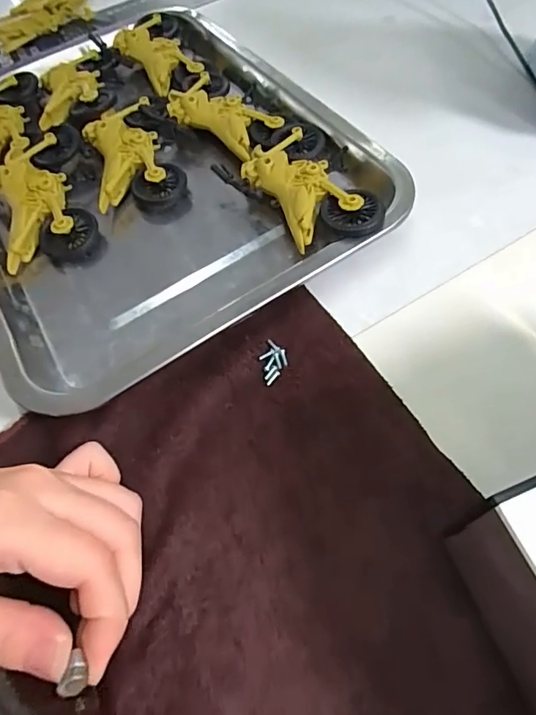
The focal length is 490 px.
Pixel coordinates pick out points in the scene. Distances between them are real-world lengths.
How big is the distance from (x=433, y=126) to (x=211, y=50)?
0.692 feet

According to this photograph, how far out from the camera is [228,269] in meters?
0.307

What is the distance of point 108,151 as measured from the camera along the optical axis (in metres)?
0.339

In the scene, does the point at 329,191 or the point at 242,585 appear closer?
the point at 242,585

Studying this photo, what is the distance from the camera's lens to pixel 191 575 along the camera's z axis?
0.236m

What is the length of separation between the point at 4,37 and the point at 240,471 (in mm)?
472

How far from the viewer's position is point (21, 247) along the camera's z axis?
31.5cm

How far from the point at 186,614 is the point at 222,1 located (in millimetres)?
531

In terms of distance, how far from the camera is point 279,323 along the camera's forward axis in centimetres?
28.4

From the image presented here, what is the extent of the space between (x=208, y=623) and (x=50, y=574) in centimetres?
7.4

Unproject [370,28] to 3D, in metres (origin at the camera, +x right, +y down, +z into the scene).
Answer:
(0.095, -0.306, 0.422)

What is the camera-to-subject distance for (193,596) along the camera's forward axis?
0.763 ft

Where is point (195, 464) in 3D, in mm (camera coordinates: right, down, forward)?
(-36, 51, 254)

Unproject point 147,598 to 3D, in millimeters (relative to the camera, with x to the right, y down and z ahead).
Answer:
(-52, 102, 230)

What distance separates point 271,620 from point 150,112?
0.333 m

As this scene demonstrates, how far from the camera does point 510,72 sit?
37.1cm

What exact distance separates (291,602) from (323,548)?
2.6 cm

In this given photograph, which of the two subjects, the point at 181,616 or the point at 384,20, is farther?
the point at 384,20

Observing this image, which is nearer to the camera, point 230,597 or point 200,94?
point 230,597

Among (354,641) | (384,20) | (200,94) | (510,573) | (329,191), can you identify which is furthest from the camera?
(384,20)

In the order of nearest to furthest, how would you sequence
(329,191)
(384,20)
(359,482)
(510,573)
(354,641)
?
(510,573) < (354,641) < (359,482) < (329,191) < (384,20)

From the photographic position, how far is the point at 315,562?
0.784ft

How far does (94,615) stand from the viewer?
190mm
